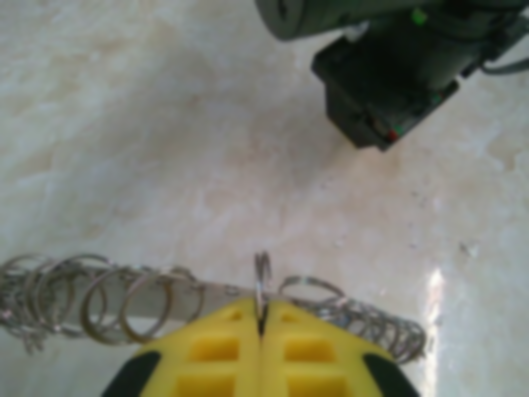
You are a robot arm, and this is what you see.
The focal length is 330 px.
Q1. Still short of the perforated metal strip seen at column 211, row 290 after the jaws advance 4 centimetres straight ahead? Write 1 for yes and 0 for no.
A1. 0

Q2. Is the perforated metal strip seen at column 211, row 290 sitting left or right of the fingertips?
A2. left

